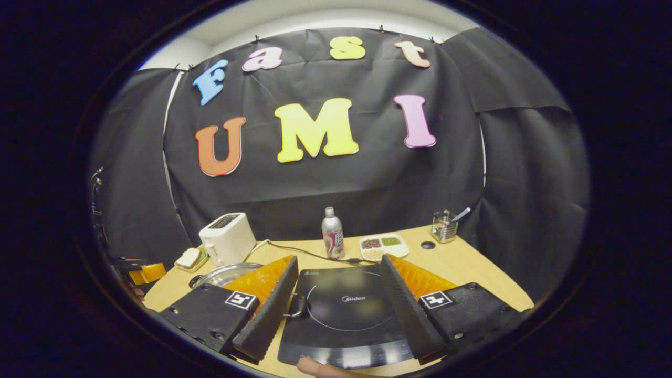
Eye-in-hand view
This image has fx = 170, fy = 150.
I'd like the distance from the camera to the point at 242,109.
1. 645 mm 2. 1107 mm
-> 1.
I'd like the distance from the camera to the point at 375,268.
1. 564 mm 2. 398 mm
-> 2.
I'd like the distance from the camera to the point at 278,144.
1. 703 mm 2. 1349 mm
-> 1.
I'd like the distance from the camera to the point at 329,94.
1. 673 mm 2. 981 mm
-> 1.
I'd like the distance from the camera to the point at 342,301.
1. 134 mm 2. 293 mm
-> 2.
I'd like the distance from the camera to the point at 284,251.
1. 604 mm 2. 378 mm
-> 1.
